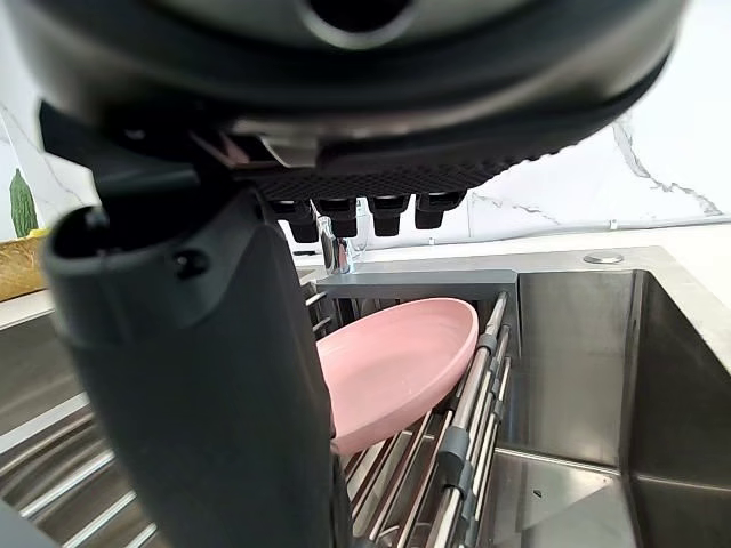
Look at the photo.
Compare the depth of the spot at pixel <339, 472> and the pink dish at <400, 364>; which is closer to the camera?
The spot at pixel <339, 472>.
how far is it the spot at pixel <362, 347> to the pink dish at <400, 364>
5.8cm.
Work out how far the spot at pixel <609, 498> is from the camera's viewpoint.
29.7cm.
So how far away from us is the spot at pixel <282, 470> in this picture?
6.2cm.
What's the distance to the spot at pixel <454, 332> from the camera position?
24.4cm.
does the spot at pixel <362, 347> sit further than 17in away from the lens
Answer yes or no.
No.
